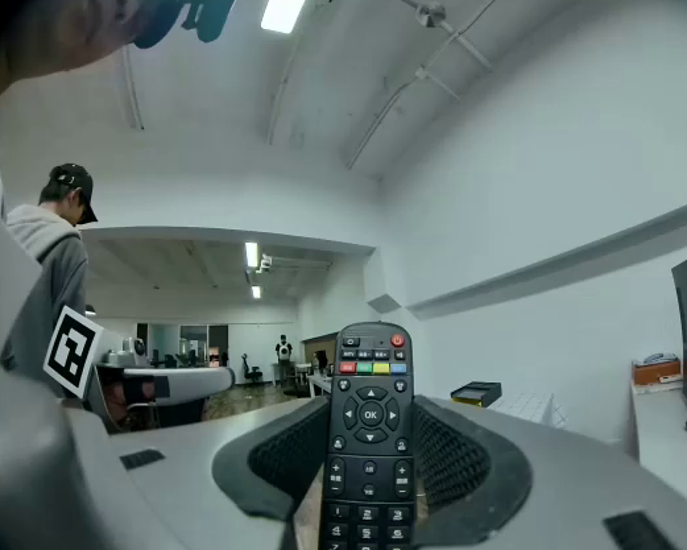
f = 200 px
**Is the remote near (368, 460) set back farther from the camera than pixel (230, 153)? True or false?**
false

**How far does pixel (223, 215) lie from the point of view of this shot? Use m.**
Its depth is about 1.601 metres.

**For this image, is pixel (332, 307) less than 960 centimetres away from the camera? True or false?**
true

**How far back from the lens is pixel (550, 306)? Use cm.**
It's 79.9 centimetres away.

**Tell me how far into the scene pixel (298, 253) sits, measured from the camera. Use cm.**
Maybe 449.5 centimetres.

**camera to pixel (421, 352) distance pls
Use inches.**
68.5 inches from the camera.

